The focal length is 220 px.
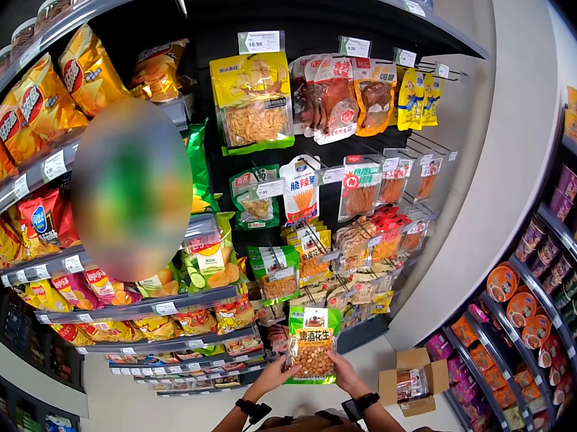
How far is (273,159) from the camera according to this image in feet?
2.326

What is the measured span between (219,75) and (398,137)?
0.785 metres

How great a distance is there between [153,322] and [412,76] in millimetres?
1161

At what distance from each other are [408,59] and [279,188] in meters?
0.466

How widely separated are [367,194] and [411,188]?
24.2 cm

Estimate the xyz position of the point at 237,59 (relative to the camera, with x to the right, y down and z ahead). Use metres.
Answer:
(-0.109, -0.346, 0.393)

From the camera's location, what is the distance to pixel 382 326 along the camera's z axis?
4.496ft

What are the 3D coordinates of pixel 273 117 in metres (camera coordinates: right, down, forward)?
(-0.034, -0.228, 0.480)

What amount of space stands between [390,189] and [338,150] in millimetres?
266

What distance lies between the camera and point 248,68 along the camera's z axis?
405 mm

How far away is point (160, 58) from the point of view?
30.7 cm

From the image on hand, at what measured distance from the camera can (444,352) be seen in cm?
104.2

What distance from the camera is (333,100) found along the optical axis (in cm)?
47.7

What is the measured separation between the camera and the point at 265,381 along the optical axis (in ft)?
1.479

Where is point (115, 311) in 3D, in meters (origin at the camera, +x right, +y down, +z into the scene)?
(-0.499, 0.281, 0.457)

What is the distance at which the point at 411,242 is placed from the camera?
39.37 inches

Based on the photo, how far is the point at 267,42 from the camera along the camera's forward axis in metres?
0.293
